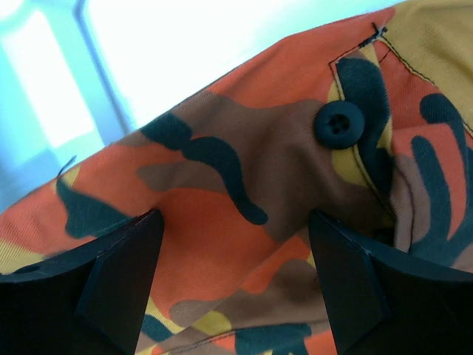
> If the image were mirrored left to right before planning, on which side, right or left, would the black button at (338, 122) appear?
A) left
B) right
A)
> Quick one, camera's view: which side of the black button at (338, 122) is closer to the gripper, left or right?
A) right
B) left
B)
